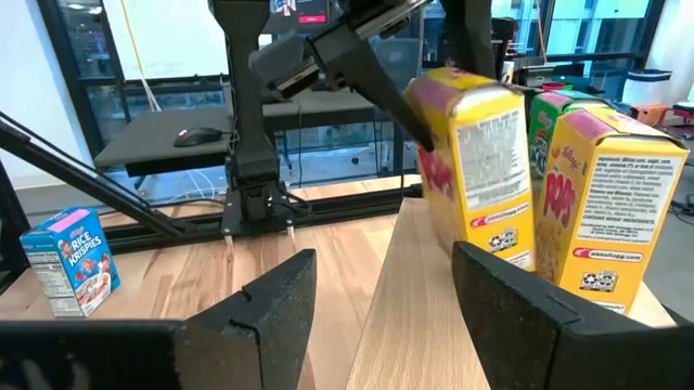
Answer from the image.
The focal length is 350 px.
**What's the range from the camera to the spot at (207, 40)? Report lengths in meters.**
2.90

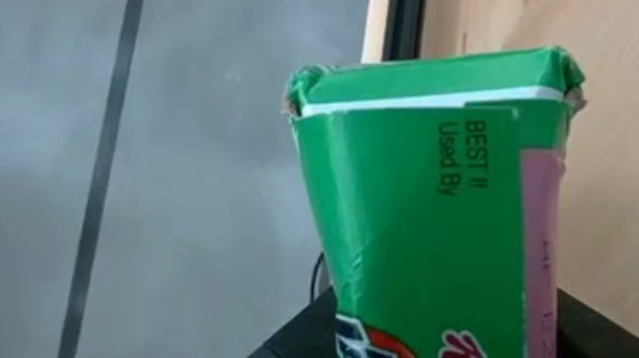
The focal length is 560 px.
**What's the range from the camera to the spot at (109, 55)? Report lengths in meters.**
1.80

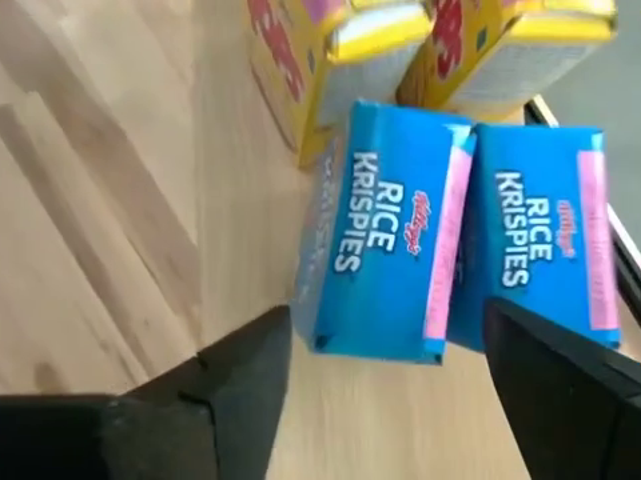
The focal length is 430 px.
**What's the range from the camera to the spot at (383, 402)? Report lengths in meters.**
0.23

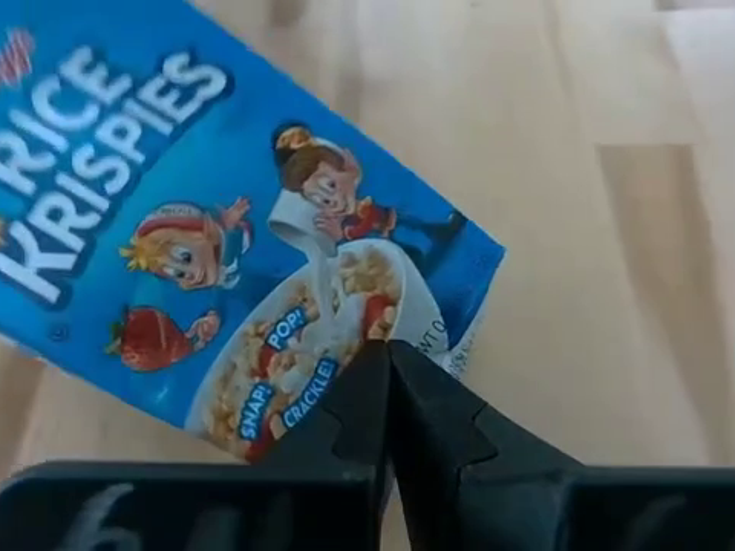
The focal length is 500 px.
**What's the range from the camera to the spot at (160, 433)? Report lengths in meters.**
0.13

